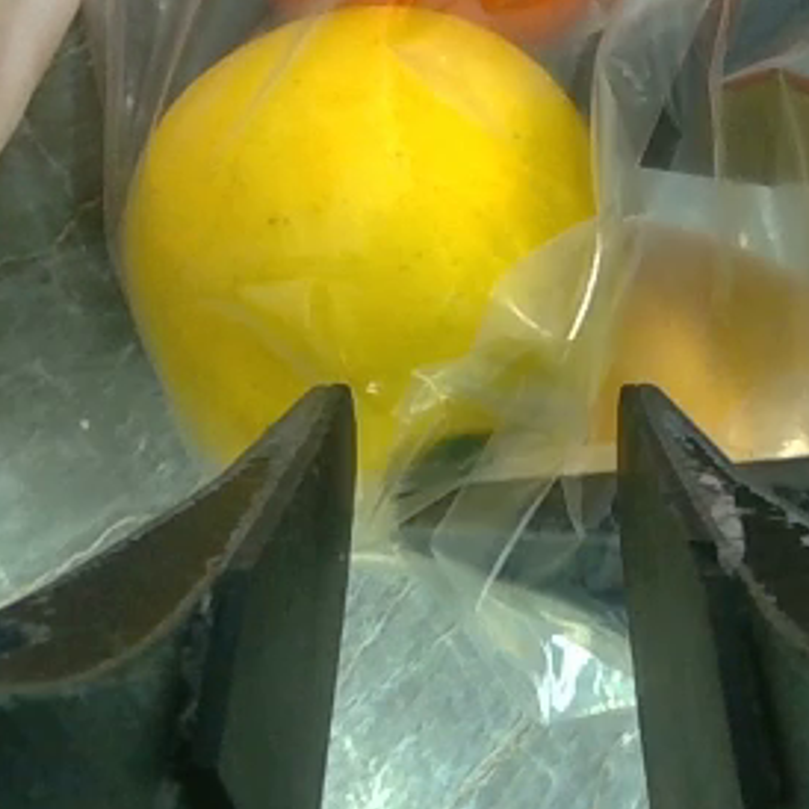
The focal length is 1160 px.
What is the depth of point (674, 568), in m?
0.096
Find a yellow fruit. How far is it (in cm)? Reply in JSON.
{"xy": [341, 190], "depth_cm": 15.9}
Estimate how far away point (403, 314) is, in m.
0.161
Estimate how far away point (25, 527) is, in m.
0.188
